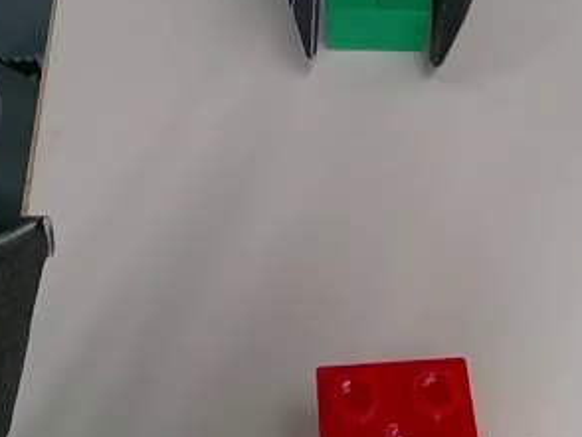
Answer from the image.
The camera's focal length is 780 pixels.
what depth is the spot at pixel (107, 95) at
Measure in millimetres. 238
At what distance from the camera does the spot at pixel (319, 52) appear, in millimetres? 241
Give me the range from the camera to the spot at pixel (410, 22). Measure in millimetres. 227
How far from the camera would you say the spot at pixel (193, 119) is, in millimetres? 233
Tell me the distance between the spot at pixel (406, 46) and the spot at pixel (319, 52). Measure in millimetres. 27
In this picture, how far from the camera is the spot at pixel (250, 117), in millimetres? 232
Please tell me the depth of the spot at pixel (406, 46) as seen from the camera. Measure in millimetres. 237
